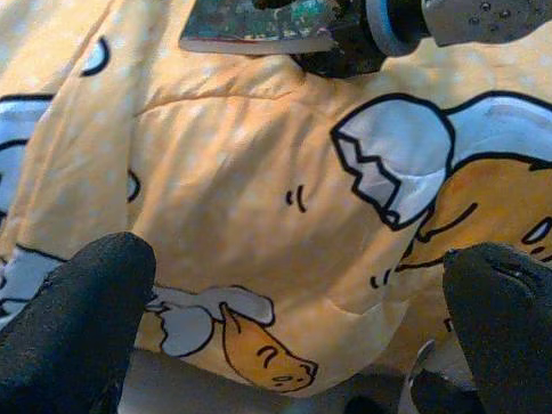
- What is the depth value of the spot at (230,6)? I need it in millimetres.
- The spot at (230,6) sits about 445 millimetres away.
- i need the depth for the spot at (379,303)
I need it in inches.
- Maybe 18.9 inches.
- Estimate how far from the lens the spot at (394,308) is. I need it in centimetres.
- Roughly 49.7 centimetres.
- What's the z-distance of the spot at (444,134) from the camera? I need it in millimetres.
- 394 millimetres from the camera.
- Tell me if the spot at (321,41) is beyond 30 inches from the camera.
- No.
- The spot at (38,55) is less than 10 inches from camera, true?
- No.
